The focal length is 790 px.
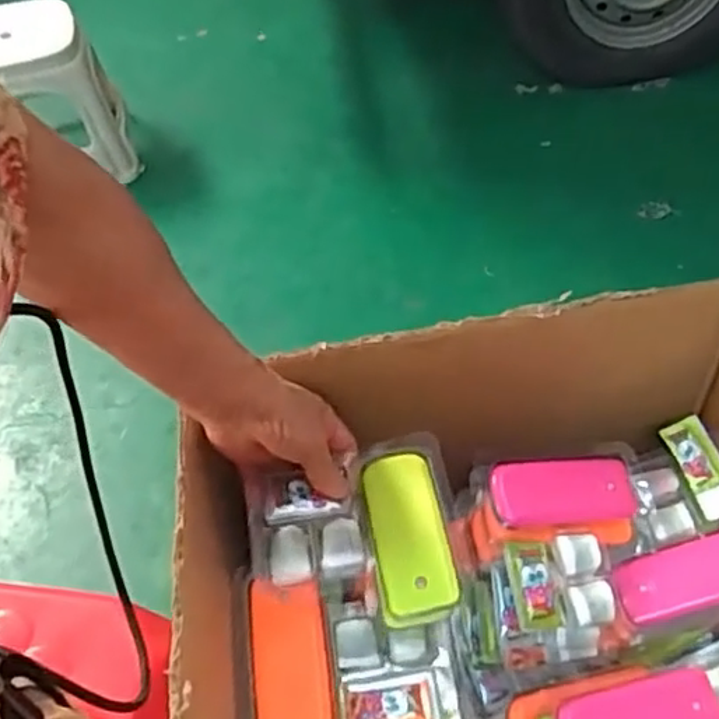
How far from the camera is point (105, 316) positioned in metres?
0.386

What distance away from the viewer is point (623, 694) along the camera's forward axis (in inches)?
18.47

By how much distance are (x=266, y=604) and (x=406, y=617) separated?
0.307 feet

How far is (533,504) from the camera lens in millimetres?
529

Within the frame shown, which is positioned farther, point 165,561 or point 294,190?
point 294,190

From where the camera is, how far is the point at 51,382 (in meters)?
1.283

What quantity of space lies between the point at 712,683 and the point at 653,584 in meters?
0.067

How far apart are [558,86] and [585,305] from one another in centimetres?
137.7

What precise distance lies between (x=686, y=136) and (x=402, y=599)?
4.863ft

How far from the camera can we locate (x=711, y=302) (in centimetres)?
52.2

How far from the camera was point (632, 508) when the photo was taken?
54.1 cm

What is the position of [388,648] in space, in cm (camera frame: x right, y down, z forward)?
(2.0, 18.2, 51.3)

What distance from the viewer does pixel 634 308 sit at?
1.715 ft

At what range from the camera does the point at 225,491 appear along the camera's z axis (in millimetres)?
555

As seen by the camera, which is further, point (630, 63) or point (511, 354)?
point (630, 63)

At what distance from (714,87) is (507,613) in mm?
1578

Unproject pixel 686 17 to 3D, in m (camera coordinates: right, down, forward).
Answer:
(0.720, -0.755, 1.643)

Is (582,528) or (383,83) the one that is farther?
(383,83)

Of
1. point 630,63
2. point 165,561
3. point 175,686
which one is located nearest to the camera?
point 175,686

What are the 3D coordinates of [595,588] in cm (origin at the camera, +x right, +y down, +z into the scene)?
(15.2, 14.7, 50.6)

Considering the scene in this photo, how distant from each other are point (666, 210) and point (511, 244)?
0.305 meters

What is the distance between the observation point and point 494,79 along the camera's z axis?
5.620 ft

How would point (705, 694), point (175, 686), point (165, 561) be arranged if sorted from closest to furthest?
1. point (175, 686)
2. point (705, 694)
3. point (165, 561)
